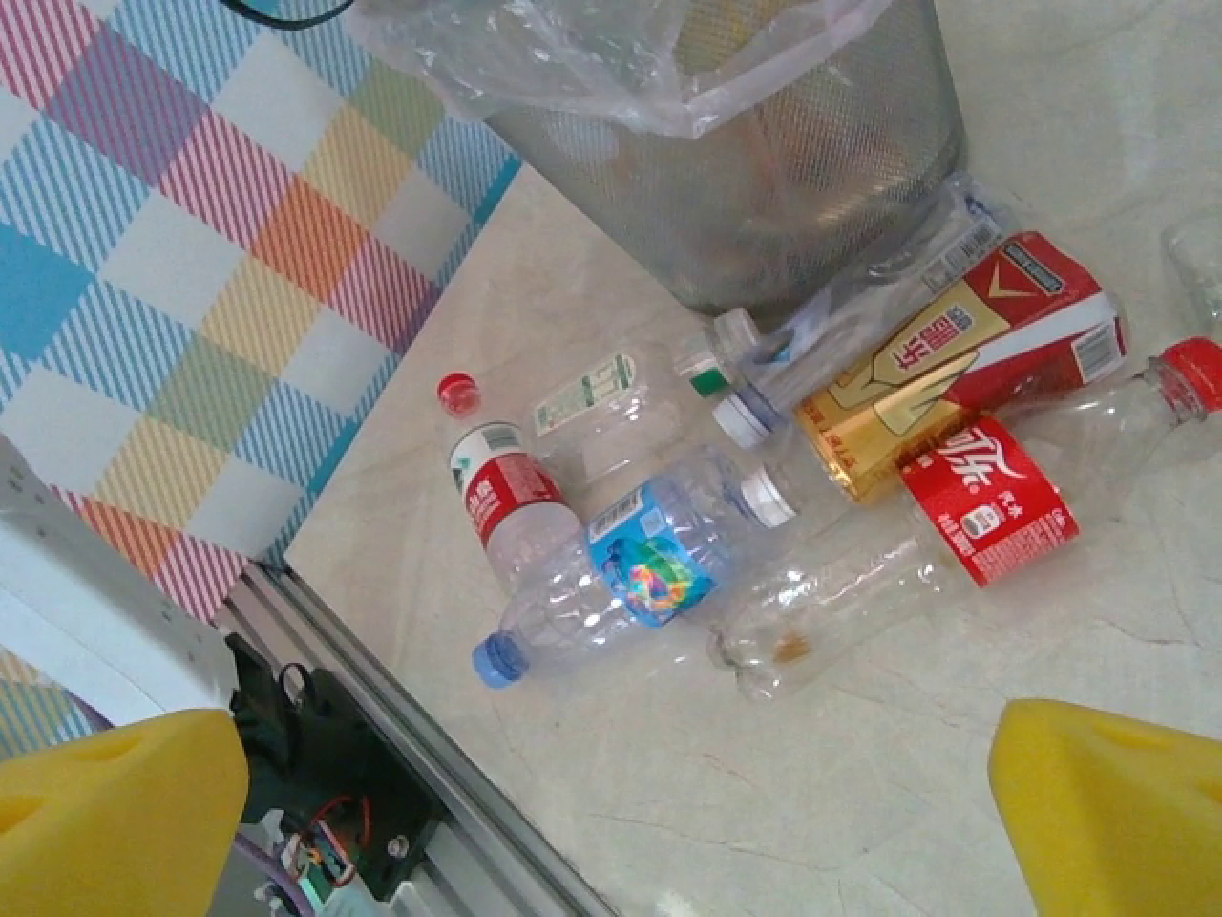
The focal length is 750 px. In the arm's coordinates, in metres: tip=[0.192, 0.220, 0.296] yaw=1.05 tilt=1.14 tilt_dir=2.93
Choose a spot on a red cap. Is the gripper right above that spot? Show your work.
Red cap: pixel (1198, 358)
Where the gripper would land: (1023, 885)
Gap right in the picture ≈ 0.122 m
Gap up in the picture ≈ 0.173 m
Picture right, in the arm's axes = (cos(yaw), sin(yaw)) = (cos(1.05), sin(1.05)) = (0.498, 0.867)
Picture up, in the arm's axes = (-sin(yaw), cos(yaw)) = (-0.867, 0.498)
Move = gap right * picture right + gap up * picture up = 0.122 * (0.498, 0.867) + 0.173 * (-0.867, 0.498) = (-0.089, 0.192) m
New position = tip + move = (0.192, 0.220) + (-0.089, 0.192) = (0.103, 0.412) m
Distance to move = sqrt((-0.089)^2 + 0.192^2) = 0.212 m
Lined up (within 0.02 m)? 0.212 >= 0.02, so no
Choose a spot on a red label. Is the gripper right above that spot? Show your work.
Red label: pixel (982, 491)
Where the gripper would land: (1023, 885)
Gap right in the picture ≈ 0.034 m (measured parallel to the ground, though from here the point appears left of the landing spot)
Gap up in the picture ≈ 0.135 m
Picture right, in the arm's axes = (cos(yaw), sin(yaw)) = (cos(1.05), sin(1.05)) = (0.498, 0.867)
Picture up, in the arm's axes = (-sin(yaw), cos(yaw)) = (-0.867, 0.498)
Move = gap right * picture right + gap up * picture up = 0.034 * (0.498, 0.867) + 0.135 * (-0.867, 0.498) = (-0.100, 0.097) m
New position = tip + move = (0.192, 0.220) + (-0.100, 0.097) = (0.092, 0.317) m
Distance to move = sqrt((-0.100)^2 + 0.097^2) = 0.139 m
Lined up (within 0.02 m)? 0.139 >= 0.02, so no
